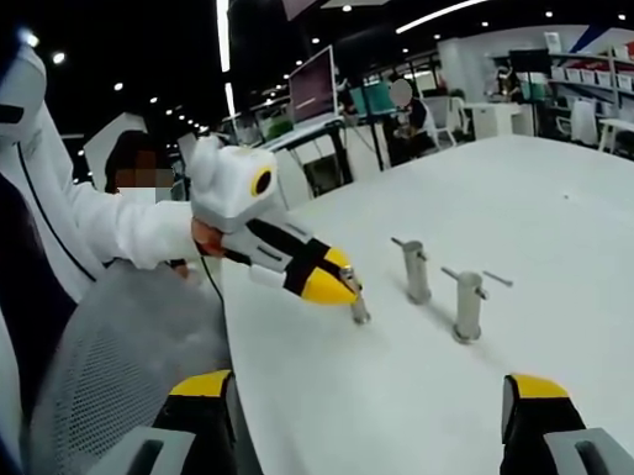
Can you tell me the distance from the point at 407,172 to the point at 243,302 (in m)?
0.529

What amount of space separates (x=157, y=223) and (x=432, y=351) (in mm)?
301

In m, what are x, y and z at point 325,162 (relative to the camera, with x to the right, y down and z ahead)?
(0.066, -0.754, 2.546)

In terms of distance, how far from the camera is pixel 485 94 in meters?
3.532

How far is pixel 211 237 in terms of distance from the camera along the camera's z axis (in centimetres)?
23.9

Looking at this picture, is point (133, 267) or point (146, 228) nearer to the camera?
point (146, 228)

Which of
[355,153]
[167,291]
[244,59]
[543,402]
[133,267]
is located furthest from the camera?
[244,59]

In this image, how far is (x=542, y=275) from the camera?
0.203 metres

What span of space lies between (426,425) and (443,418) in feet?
0.044

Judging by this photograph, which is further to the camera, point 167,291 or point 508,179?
point 508,179

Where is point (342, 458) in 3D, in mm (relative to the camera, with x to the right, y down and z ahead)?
(11, 154, 135)

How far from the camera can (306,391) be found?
199mm

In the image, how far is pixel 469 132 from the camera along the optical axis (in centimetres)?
296.1

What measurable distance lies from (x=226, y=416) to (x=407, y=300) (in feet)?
0.729

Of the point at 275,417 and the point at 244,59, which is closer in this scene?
the point at 275,417

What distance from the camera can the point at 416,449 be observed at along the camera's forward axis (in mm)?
122

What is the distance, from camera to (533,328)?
160mm

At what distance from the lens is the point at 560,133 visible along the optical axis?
8.232 ft

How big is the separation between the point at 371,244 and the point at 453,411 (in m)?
0.270

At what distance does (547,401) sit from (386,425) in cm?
12.8

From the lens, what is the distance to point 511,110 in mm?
2533

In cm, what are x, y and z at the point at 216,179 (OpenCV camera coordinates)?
(-8.7, -5.0, 20.8)

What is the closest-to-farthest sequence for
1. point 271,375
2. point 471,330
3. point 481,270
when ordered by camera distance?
point 471,330
point 271,375
point 481,270
